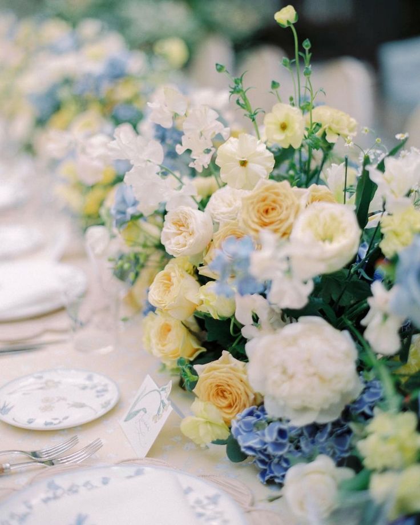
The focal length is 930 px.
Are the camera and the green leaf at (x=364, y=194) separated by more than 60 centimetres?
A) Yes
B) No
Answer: A
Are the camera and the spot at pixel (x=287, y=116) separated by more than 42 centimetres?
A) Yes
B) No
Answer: A
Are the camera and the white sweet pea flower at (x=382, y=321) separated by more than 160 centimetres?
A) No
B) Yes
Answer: A
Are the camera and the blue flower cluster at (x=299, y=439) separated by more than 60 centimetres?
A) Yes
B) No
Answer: A
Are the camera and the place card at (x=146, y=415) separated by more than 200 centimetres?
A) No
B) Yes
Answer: A
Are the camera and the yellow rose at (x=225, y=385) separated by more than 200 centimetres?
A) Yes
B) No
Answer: B
